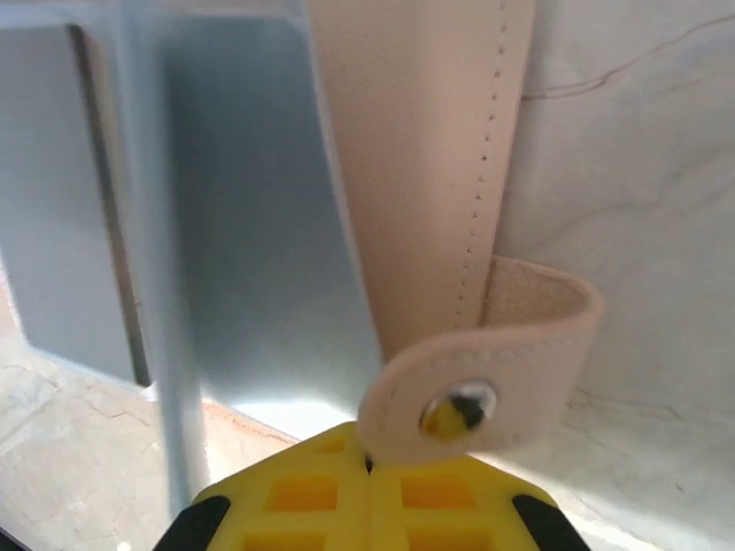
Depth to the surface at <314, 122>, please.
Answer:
Approx. 8 centimeters
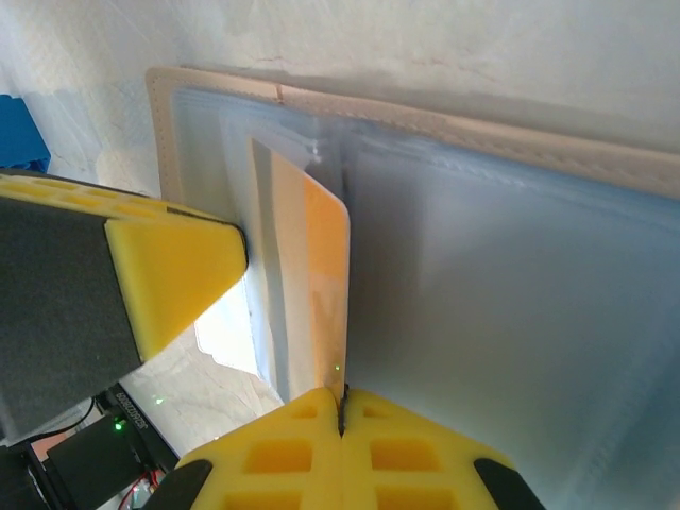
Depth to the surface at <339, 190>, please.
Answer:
Approx. 9 centimeters
